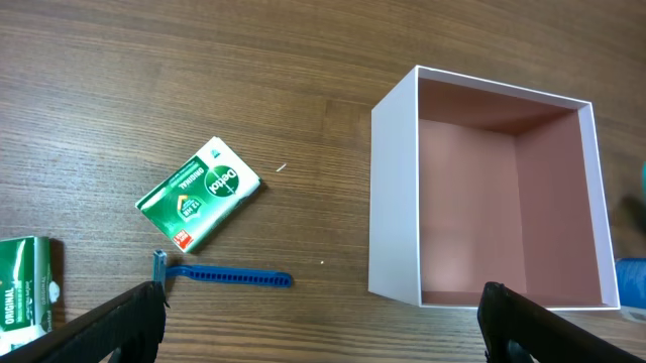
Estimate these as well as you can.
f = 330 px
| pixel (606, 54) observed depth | 0.476m |
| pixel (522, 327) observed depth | 0.074m |
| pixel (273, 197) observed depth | 0.310m |
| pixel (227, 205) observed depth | 0.273m |
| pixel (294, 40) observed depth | 0.351m |
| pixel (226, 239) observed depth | 0.292m |
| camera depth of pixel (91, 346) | 0.067m |
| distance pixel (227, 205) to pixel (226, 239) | 0.038m |
